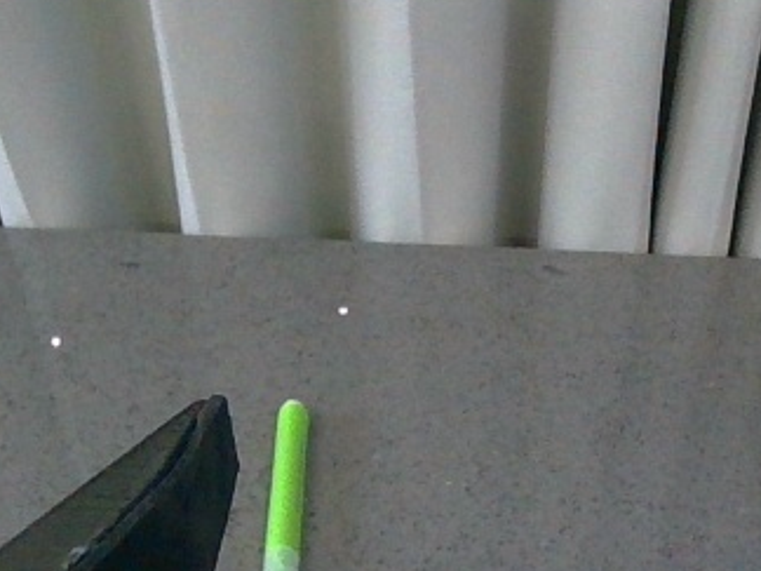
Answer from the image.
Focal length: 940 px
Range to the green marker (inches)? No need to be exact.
18 in.
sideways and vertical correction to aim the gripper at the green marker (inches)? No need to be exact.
Left by 5 in, down by 10 in.
